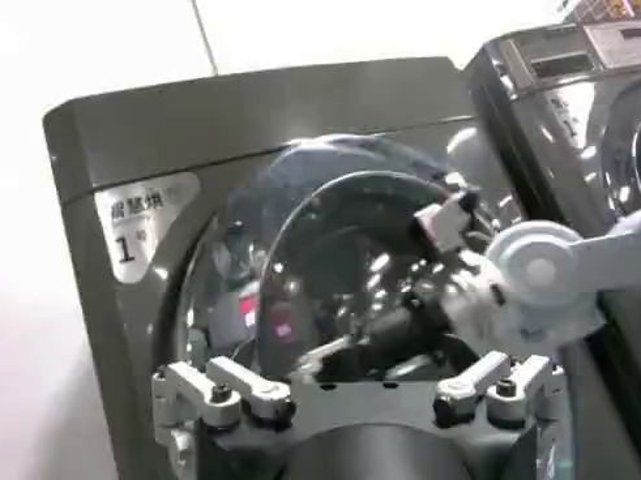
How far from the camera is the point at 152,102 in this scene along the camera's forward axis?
22.81 inches

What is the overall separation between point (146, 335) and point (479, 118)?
64.7 centimetres

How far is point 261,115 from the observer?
619 millimetres

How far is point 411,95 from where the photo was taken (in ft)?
2.383

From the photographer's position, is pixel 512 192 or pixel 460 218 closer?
pixel 460 218

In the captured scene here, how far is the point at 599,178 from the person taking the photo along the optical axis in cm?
77.4

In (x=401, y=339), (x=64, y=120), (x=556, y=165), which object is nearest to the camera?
(x=401, y=339)

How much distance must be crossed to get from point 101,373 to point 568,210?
746 mm

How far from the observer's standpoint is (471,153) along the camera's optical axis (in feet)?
2.392

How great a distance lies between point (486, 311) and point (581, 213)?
1.712ft

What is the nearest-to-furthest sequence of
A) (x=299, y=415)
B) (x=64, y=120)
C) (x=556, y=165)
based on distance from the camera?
(x=299, y=415) < (x=64, y=120) < (x=556, y=165)

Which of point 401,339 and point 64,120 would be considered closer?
point 401,339

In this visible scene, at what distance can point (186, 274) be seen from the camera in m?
0.520

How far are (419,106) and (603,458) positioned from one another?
612 mm

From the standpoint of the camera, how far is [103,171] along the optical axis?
0.538 metres

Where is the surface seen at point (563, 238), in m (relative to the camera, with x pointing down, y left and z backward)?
(-0.002, -0.203, -0.353)

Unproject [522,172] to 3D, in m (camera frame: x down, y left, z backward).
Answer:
(-0.122, -0.368, -0.770)

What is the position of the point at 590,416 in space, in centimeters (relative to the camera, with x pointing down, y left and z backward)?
(26.7, -40.8, -63.5)

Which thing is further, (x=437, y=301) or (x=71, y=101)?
(x=71, y=101)

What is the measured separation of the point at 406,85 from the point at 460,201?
0.448 meters

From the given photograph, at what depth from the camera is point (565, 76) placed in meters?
0.839

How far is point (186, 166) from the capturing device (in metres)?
0.565

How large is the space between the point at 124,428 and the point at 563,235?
47.8cm
